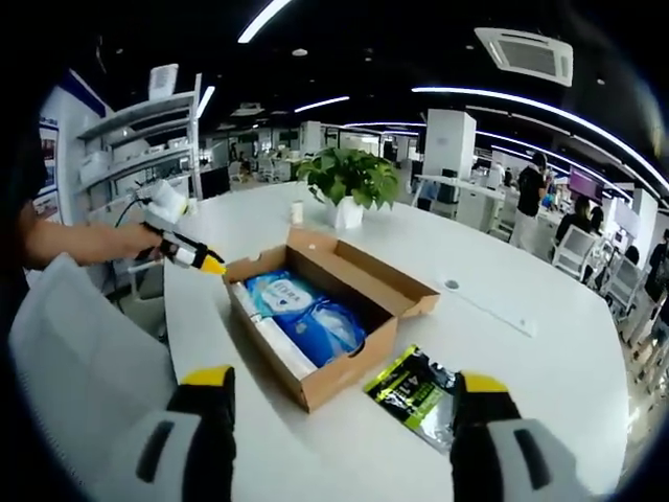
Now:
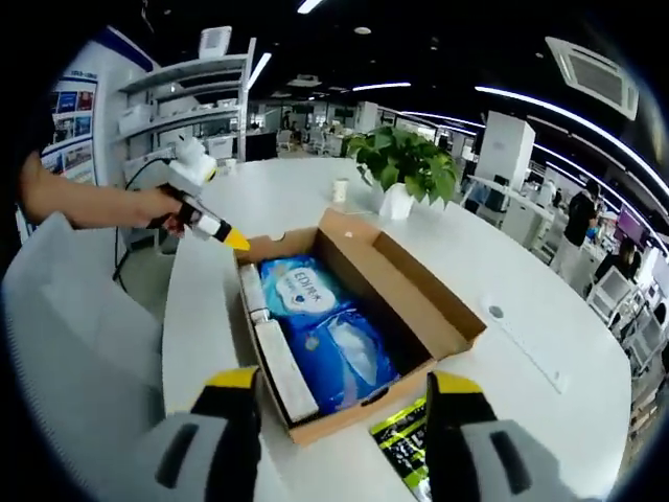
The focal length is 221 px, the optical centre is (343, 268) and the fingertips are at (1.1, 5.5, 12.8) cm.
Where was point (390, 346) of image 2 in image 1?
[361, 318]
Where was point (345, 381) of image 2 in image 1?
[333, 347]
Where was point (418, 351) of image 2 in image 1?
[382, 315]
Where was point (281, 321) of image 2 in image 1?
[274, 318]
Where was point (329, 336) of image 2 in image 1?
[314, 320]
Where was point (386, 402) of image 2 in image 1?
[369, 359]
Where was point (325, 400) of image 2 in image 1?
[321, 361]
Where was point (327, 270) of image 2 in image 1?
[300, 278]
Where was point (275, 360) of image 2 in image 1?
[276, 343]
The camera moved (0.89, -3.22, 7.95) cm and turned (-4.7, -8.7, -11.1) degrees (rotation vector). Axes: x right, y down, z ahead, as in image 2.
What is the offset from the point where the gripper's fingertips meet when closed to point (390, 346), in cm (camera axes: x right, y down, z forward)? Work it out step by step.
Match in image 1: (361, 318)
Lens distortion: too large to triangulate
Depth ≈ 23.2 cm
Right of the camera ≈ 5.3 cm
Down from the camera ≈ 8.7 cm
Offset = (right, down, depth) − fingertips = (5.3, 8.7, 23.2) − (1.1, 5.5, 12.8) = (4.2, 3.2, 10.4) cm
Between the fingers? no
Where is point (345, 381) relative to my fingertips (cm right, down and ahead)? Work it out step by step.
Match in image 1: (333, 347)
Lens distortion: too large to triangulate
Depth ≈ 19.1 cm
Right of the camera ≈ 0.2 cm
Down from the camera ≈ 10.7 cm
Offset = (right, down, depth) − fingertips = (0.2, 10.7, 19.1) − (1.1, 5.5, 12.8) = (-0.9, 5.2, 6.3) cm
Between the fingers? no
